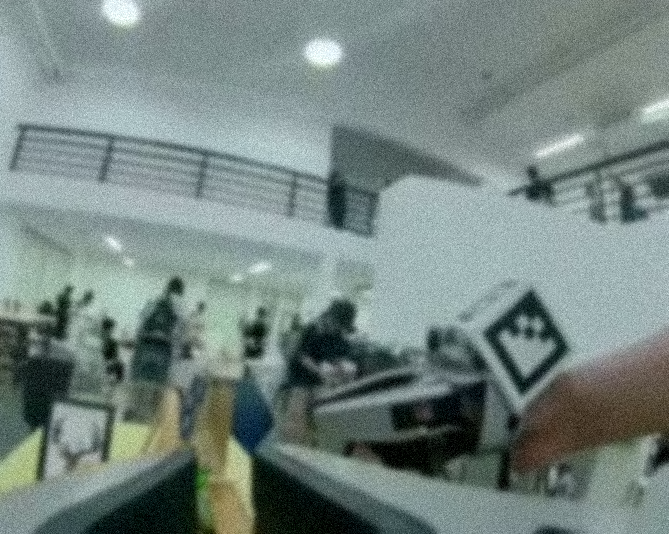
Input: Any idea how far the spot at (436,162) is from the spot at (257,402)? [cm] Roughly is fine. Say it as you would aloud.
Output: Six hundred forty-five centimetres.
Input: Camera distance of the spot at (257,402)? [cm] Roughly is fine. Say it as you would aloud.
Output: One hundred fifty-six centimetres.
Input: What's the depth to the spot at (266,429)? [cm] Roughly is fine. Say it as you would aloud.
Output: One hundred fifty-three centimetres.
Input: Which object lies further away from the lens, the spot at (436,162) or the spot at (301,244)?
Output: The spot at (436,162).
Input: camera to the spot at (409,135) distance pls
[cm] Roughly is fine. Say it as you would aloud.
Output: Six hundred seventeen centimetres.
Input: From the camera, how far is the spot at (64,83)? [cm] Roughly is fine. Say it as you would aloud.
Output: Three hundred fifty-five centimetres.
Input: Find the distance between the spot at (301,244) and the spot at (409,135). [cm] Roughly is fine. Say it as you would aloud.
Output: Three hundred thirteen centimetres.
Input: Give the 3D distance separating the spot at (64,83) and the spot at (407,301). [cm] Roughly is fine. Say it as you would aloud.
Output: Six hundred twenty-nine centimetres.
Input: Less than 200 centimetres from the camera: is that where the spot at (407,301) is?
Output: No.
